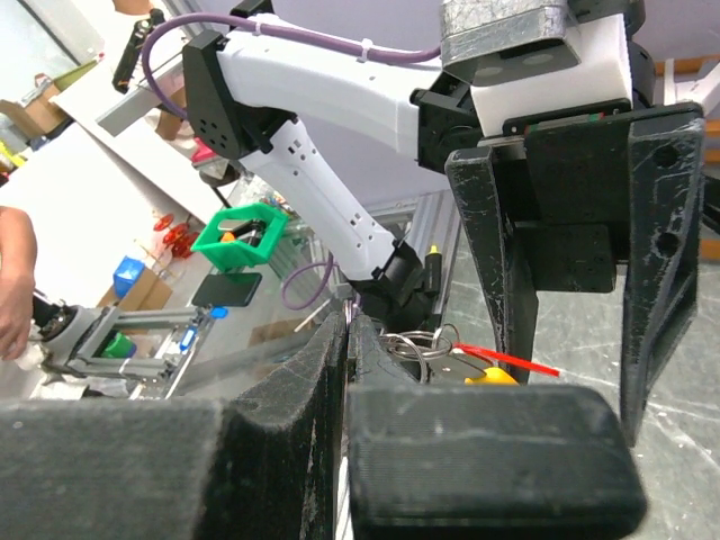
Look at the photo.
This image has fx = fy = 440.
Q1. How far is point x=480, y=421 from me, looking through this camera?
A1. Roughly 0.033 metres from the viewpoint.

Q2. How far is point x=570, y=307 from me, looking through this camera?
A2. Roughly 0.559 metres from the viewpoint.

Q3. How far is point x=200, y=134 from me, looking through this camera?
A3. Roughly 0.432 metres from the viewpoint.

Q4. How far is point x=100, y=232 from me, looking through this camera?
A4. Roughly 2.493 metres from the viewpoint.

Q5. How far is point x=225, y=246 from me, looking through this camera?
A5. Roughly 0.892 metres from the viewpoint.

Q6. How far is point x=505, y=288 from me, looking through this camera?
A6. Roughly 0.198 metres from the viewpoint.

